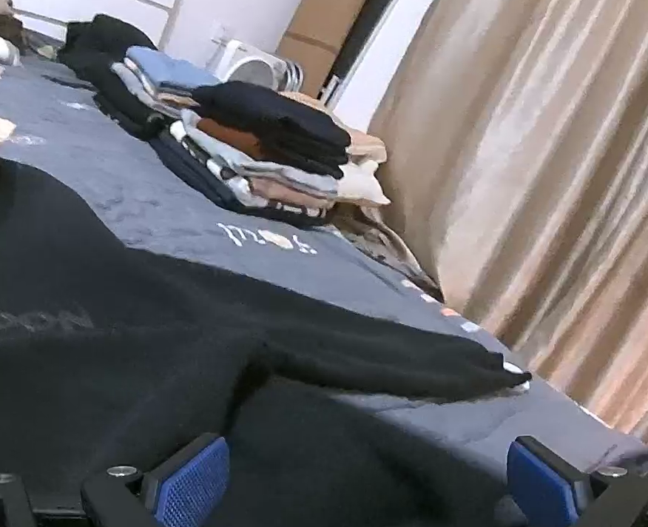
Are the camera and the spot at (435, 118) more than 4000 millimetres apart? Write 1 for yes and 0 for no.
0

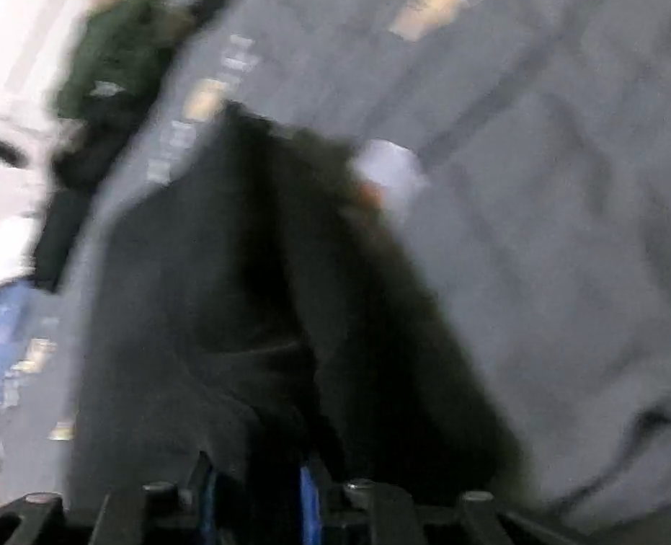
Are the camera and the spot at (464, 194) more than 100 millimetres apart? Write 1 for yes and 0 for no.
1

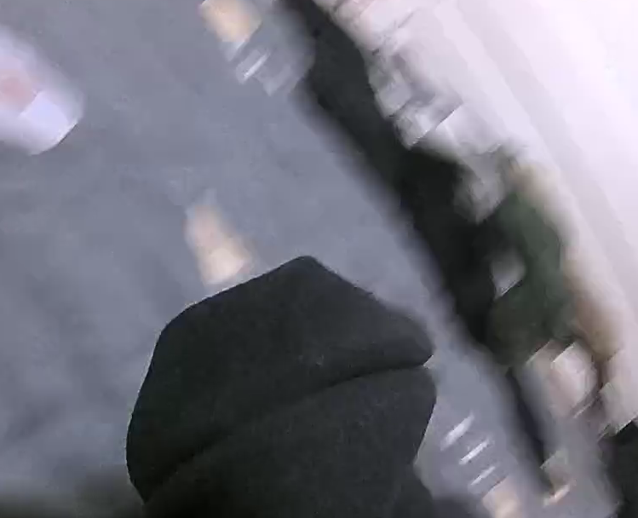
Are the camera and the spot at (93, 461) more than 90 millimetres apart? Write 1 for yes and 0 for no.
1

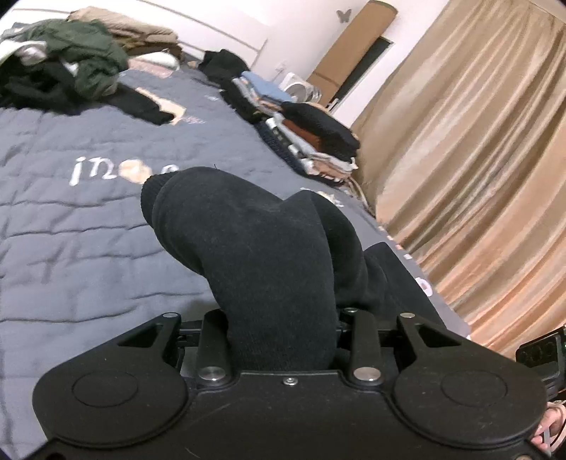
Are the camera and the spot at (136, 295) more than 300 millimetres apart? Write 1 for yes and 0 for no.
0

